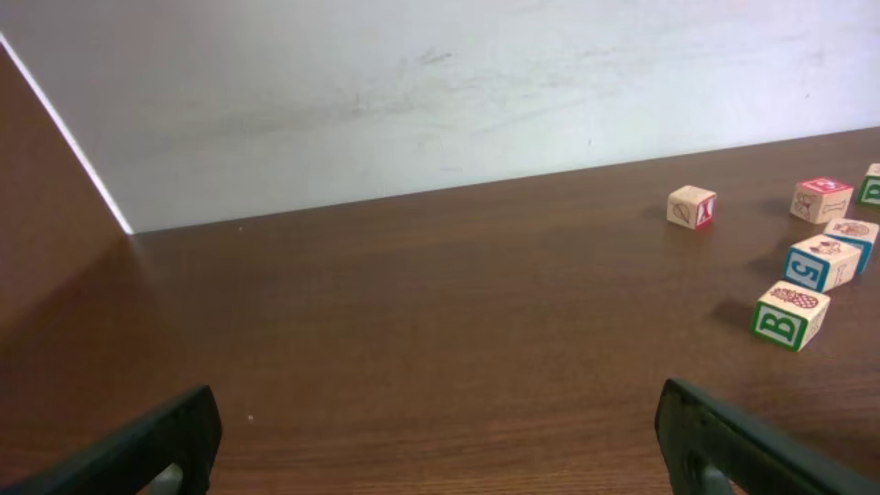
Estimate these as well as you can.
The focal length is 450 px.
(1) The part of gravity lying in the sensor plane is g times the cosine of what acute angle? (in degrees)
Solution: 30
